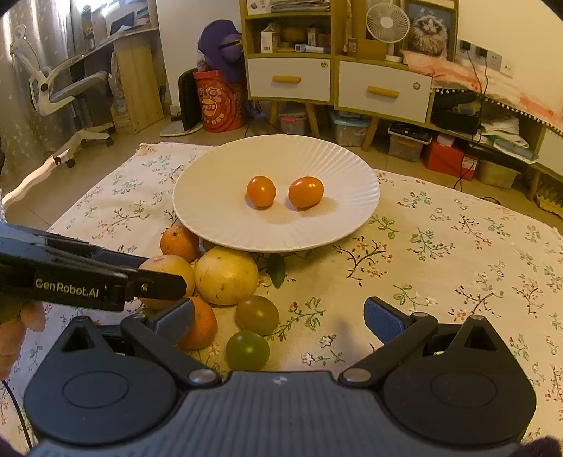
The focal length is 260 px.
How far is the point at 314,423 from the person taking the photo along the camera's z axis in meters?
0.042

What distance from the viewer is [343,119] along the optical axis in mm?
1004

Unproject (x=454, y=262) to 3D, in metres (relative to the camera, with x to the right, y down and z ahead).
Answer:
(0.169, 0.023, 0.212)

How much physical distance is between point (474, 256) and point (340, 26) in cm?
98.5

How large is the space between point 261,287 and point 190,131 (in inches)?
52.30

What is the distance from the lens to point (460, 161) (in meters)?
0.843

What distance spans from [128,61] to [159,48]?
0.783 ft

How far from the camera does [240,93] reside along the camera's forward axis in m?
1.181

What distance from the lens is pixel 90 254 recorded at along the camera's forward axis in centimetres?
17.3

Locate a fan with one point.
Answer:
[387, 21]

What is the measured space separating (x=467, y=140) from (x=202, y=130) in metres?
1.289

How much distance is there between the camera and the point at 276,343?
0.174 m

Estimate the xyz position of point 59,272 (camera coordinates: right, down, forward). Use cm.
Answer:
(-9.6, 1.5, 8.4)

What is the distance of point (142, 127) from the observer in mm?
1490

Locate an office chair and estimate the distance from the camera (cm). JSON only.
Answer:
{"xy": [80, 86], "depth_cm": 103.3}

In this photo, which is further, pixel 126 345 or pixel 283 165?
pixel 283 165

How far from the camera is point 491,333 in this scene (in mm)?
62

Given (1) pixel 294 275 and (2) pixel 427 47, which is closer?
(1) pixel 294 275

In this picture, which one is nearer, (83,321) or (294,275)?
(83,321)
